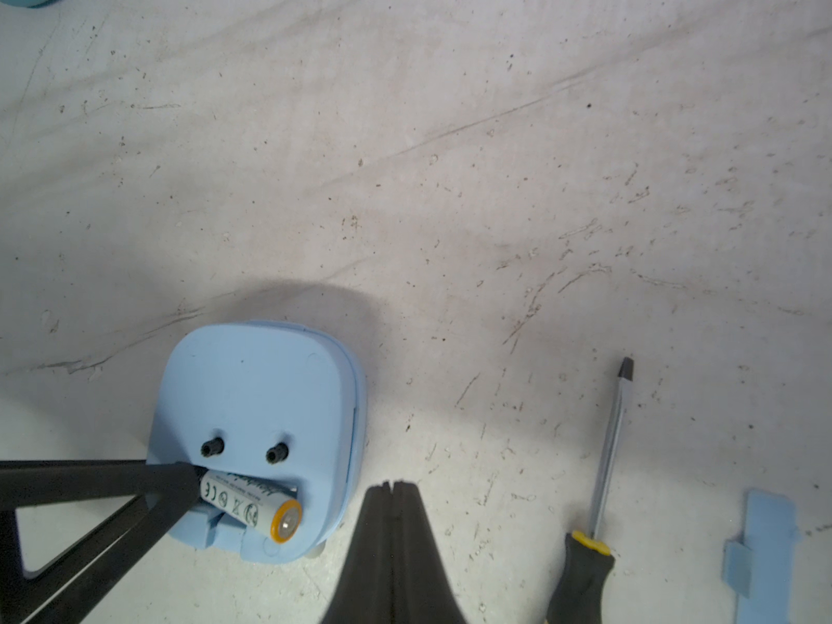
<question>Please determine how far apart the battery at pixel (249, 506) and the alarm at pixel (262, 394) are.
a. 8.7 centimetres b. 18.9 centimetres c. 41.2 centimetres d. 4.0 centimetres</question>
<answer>d. 4.0 centimetres</answer>
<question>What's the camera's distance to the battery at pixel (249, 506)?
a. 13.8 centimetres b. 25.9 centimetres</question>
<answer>a. 13.8 centimetres</answer>
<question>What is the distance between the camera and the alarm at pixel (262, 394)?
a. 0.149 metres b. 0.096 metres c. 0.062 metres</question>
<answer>a. 0.149 metres</answer>
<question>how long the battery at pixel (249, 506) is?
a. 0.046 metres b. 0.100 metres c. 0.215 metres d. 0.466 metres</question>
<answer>a. 0.046 metres</answer>
